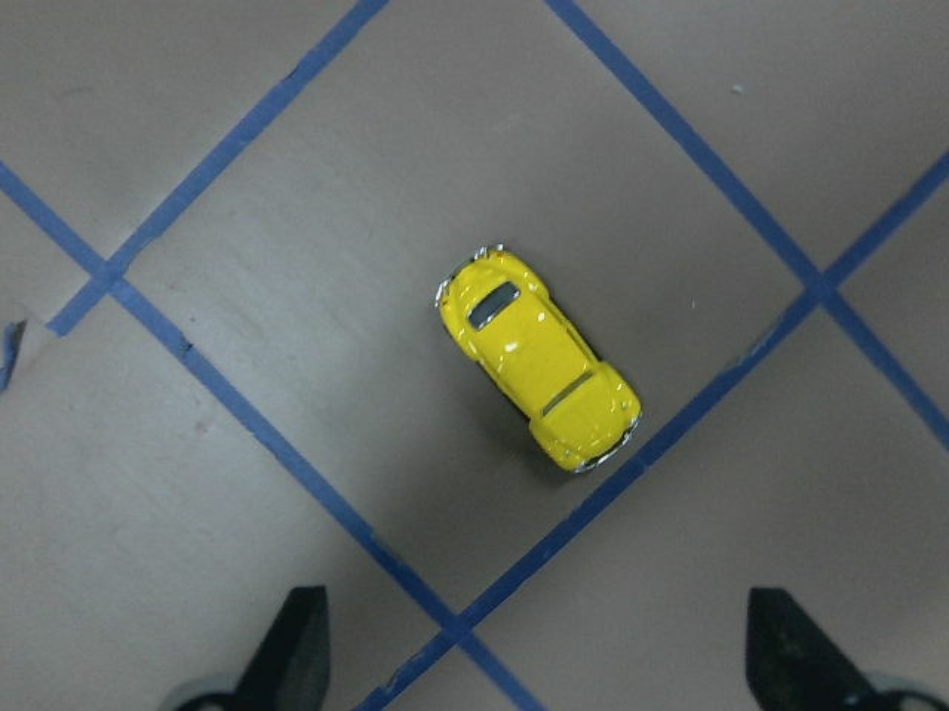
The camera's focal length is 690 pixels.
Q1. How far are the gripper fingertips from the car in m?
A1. 0.150 m

